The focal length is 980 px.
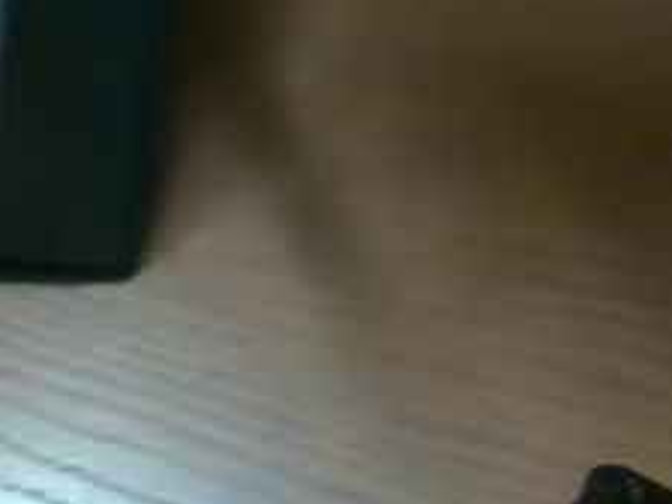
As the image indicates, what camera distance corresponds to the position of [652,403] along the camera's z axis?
19.8 centimetres

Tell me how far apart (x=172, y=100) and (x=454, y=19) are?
0.059 meters

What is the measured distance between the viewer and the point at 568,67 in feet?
0.662

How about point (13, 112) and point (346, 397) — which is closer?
point (13, 112)

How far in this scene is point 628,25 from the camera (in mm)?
201

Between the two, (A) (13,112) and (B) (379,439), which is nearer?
(A) (13,112)

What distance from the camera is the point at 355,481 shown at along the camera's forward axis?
7.90 inches

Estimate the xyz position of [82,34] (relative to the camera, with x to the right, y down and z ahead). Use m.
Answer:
(-0.043, -0.037, 0.160)

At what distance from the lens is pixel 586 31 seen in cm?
20.2

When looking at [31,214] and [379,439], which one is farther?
[379,439]

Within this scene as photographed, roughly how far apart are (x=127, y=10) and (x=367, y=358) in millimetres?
83

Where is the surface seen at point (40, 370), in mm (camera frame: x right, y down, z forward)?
(-63, 26, 205)

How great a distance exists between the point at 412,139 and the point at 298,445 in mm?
65

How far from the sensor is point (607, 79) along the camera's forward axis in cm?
20.1

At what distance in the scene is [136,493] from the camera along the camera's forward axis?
20.3 cm

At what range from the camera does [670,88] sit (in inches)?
7.89

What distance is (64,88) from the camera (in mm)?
155

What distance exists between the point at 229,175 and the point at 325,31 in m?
0.036

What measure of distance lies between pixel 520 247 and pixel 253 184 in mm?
53

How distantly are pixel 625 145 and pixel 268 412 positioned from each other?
0.279 feet

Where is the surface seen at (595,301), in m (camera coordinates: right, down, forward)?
(0.046, 0.009, 0.200)
